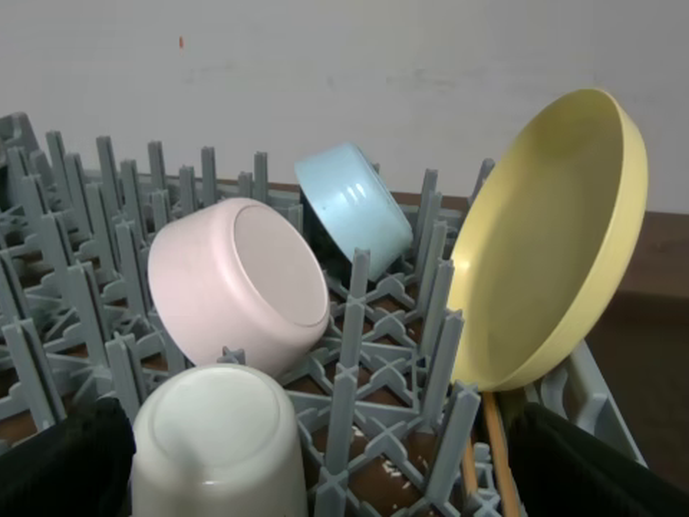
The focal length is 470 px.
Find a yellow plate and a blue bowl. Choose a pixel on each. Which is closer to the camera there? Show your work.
Yellow plate: pixel (549, 236), depth ≈ 28.1 cm
Blue bowl: pixel (356, 210), depth ≈ 34.1 cm
Depths: 28.1 < 34.1
Closer to the camera: yellow plate
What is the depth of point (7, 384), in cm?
30.4
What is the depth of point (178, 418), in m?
0.160
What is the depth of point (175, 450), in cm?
15.1
